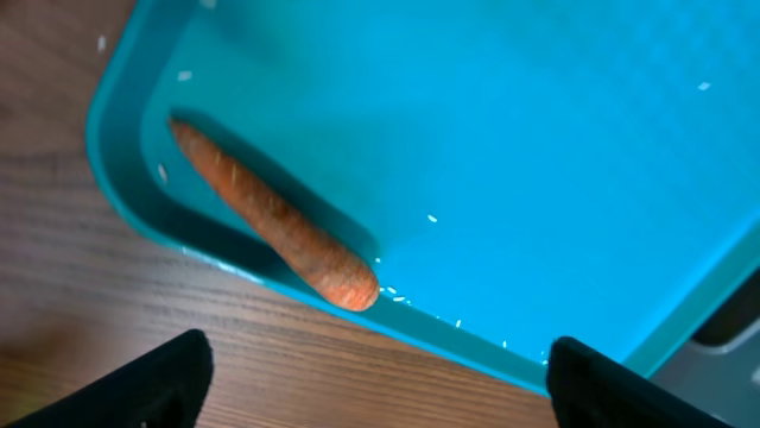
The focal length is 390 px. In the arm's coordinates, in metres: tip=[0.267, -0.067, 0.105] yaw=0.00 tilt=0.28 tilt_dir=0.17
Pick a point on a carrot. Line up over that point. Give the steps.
Carrot: pixel (267, 214)
Going straight down, the gripper lands at: (319, 196)
Offset right in the picture ≈ -0.025 m
Offset up in the picture ≈ 0.000 m
Picture right, in the arm's axes = (cos(yaw), sin(yaw)) = (cos(0.00), sin(0.00)) = (1.000, 0.000)
Picture up, in the arm's axes = (-sin(yaw), cos(yaw)) = (0.000, 1.000)
Move = offset right × picture right + offset up × picture up = -0.025 × (1.000, 0.000) + 0.000 × (0.000, 1.000) = (-0.025, 0.000) m
Target = tip + move = (0.267, -0.067) + (-0.025, 0.000) = (0.242, -0.067) m
Distance to move = √((-0.025)² + 0.000²) = 0.025 m
Lined up to begin with (within 0.02 m)? 0.025 ≥ 0.02, so no
